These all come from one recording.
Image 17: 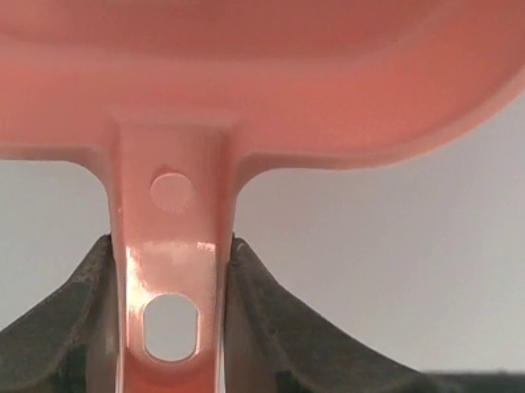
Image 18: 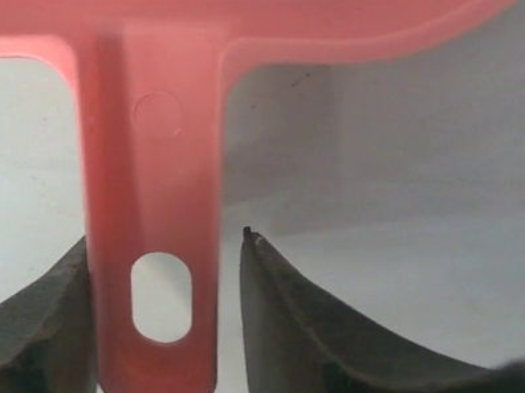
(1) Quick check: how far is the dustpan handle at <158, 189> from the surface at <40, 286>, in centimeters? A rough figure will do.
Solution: In the real scene, the dustpan handle at <158, 189> and the surface at <40, 286> are separated by 3 centimeters, point to point.
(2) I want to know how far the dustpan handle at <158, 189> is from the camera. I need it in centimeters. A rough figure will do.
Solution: The depth of the dustpan handle at <158, 189> is 10 centimeters.
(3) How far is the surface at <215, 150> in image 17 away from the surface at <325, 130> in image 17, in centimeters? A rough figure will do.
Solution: The actual distance between the surface at <215, 150> in image 17 and the surface at <325, 130> in image 17 is close to 2 centimeters.
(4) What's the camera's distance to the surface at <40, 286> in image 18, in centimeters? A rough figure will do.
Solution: The depth of the surface at <40, 286> in image 18 is 10 centimeters.
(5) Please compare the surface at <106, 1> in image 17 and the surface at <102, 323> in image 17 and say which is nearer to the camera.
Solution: Measured from the camera, the closer of the surface at <106, 1> in image 17 and the surface at <102, 323> in image 17 is the surface at <102, 323> in image 17.
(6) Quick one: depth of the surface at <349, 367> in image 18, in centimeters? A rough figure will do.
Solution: The distance from the camera to the surface at <349, 367> in image 18 is 7 centimeters.
